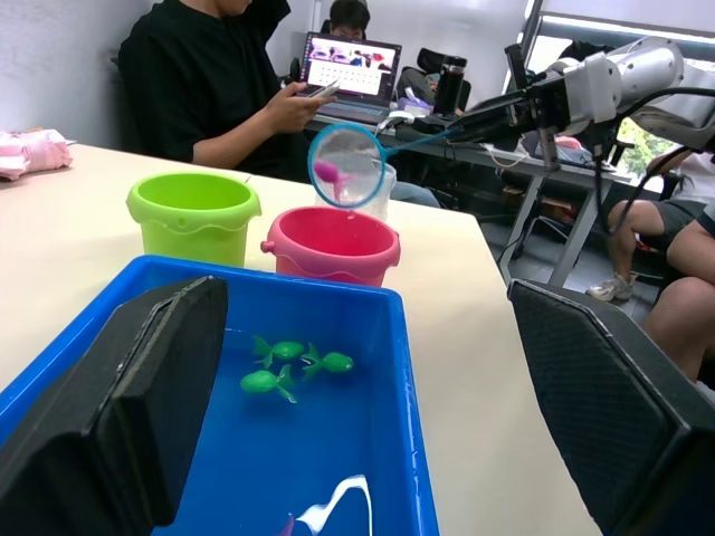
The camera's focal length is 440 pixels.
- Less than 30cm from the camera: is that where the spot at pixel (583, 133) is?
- No
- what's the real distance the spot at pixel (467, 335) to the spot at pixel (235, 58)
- Roughly 82.6cm
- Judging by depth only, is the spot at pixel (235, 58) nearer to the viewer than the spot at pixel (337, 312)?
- No
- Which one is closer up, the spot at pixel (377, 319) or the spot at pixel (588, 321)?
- The spot at pixel (588, 321)
